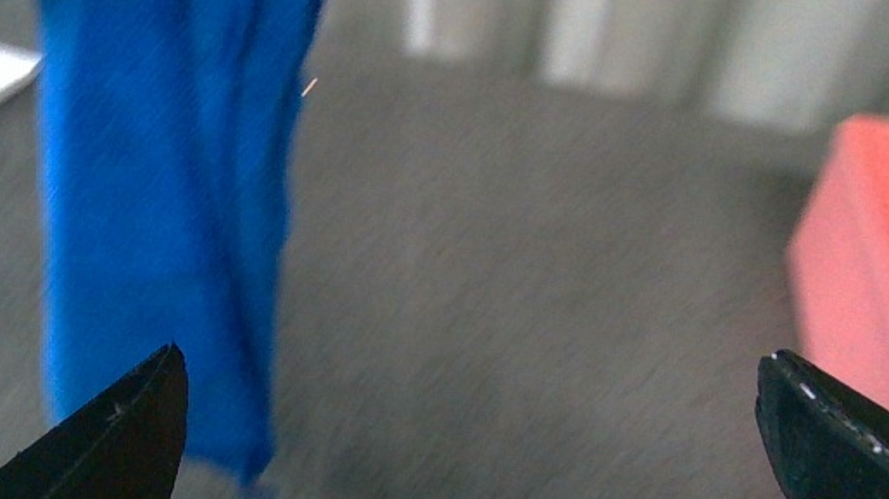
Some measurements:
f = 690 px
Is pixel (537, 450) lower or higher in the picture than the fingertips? Lower
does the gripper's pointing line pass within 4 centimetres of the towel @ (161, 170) No
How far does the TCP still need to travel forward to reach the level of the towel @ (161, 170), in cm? 7.8 centimetres
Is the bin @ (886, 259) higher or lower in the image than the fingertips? Higher
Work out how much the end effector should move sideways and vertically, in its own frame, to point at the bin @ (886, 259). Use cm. 22.3 centimetres right, 11.3 centimetres down
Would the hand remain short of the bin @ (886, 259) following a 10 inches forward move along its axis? No
